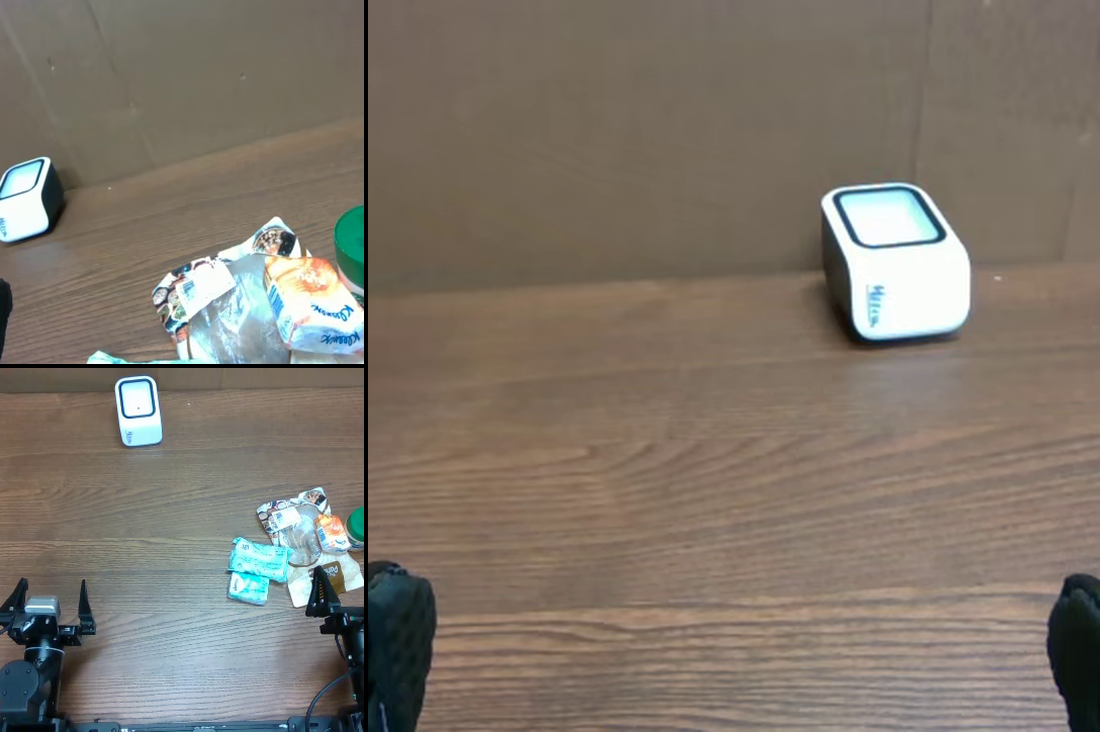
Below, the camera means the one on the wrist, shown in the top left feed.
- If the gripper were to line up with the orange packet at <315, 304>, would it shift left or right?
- It's right for the orange packet at <315, 304>.
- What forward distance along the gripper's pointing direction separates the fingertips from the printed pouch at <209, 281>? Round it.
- Roughly 17 cm.
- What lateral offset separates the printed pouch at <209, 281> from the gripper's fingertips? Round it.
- 1 cm right to line up with the printed pouch at <209, 281>.
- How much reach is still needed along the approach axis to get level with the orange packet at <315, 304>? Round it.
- Something like 10 cm.
